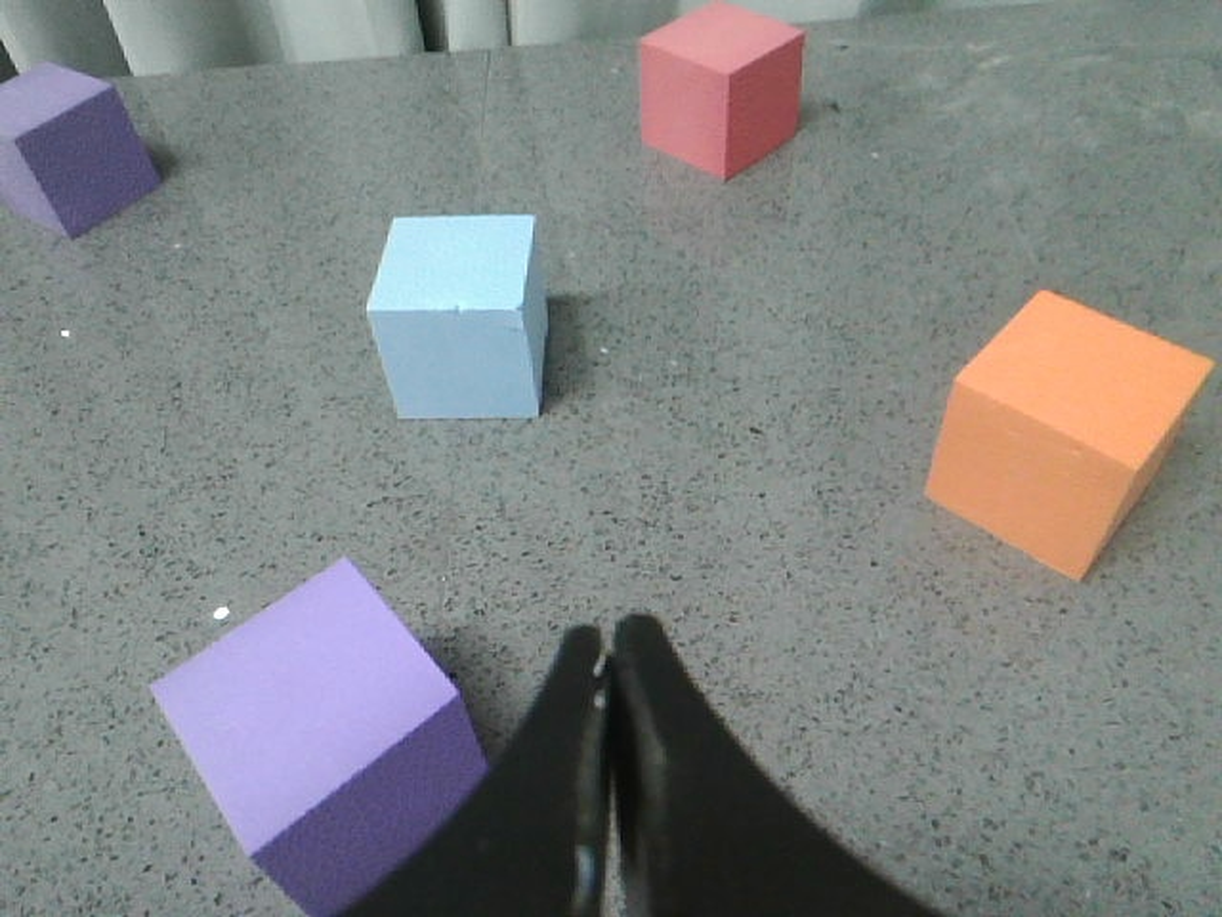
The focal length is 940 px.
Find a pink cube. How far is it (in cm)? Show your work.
Location: (718, 67)
Opposite edges: (642, 86), (798, 94)
Size in the image = √((798 - 642)² + (94 - 86)²) = 156 px
Real size ≈ 8.4 cm
Depth = focal length × real size / size in the image = 940 × 8.4 / 156 = 50.6 cm
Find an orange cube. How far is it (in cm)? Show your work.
Location: (1062, 419)
Opposite edges: (997, 533), (1113, 320)
Size in the image = √((1113 - 997)² + (533 - 320)²) = 243 px
Real size ≈ 8.2 cm
Depth = focal length × real size / size in the image = 940 × 8.2 / 243 = 31.7 cm
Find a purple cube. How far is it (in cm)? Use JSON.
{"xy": [329, 740], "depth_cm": 24.1}
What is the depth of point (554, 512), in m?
0.362
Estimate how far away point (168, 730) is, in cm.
31.2
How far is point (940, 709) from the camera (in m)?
0.300
